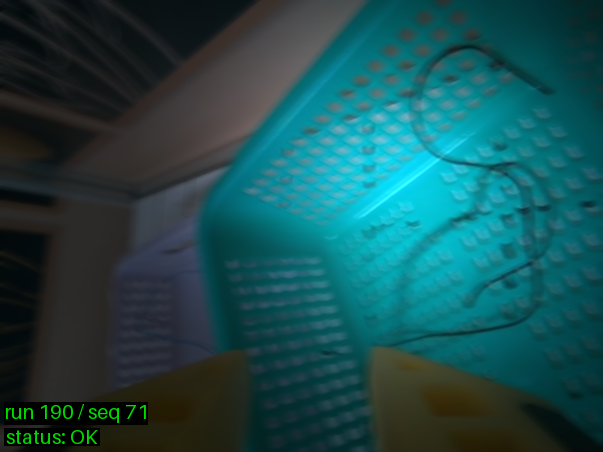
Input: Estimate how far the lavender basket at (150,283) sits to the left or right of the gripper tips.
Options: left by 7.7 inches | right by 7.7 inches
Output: left by 7.7 inches
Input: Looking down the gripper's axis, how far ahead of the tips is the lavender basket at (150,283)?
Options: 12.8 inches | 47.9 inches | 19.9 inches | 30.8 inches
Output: 12.8 inches
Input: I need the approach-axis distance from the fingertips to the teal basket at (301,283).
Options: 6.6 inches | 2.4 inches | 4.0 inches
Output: 6.6 inches
